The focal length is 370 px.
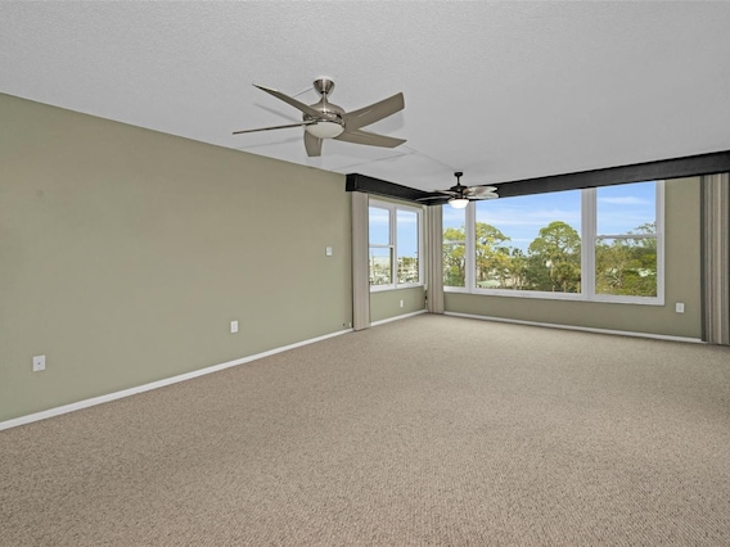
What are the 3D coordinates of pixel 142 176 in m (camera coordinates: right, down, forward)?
(-2.08, -0.91, 3.44)

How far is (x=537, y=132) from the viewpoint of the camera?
373 centimetres

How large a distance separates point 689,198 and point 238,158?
19.1 ft

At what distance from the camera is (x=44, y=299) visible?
2.92 meters

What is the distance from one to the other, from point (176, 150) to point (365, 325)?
365 cm

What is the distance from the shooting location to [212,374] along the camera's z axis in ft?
12.9

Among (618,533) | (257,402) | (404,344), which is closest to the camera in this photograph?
(618,533)

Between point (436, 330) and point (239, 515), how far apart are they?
4.55 meters

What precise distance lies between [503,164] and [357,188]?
2.09 meters

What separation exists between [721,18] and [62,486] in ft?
14.3

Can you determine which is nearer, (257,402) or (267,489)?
(267,489)

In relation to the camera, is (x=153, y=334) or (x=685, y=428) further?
(x=153, y=334)

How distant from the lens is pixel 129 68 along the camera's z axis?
7.90ft

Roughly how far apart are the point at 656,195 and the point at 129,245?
658 centimetres

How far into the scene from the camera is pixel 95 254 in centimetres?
319

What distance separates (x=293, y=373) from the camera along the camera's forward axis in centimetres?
392

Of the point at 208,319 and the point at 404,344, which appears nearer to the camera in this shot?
the point at 208,319

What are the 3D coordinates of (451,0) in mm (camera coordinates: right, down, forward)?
(421, -1325, 1782)

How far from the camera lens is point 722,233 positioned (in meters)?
4.60

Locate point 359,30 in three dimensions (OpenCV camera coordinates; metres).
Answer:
(-0.03, -1.32, 2.00)

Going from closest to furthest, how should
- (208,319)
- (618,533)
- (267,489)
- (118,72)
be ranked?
1. (618,533)
2. (267,489)
3. (118,72)
4. (208,319)

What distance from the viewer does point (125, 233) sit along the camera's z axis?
336cm

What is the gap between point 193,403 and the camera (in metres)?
3.14
